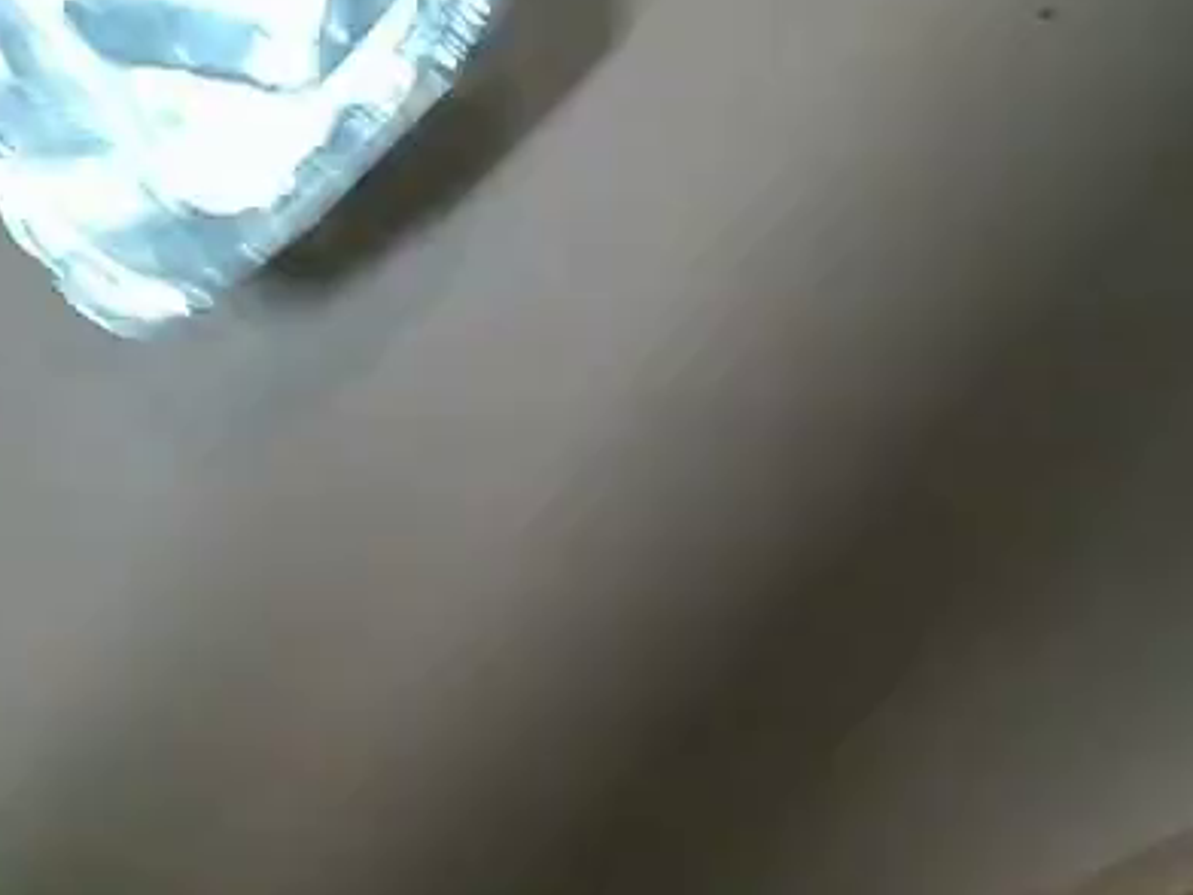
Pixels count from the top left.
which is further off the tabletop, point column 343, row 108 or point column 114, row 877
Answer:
Point column 343, row 108.
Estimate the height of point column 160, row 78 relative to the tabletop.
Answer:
16 millimetres.
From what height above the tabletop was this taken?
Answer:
375 millimetres.
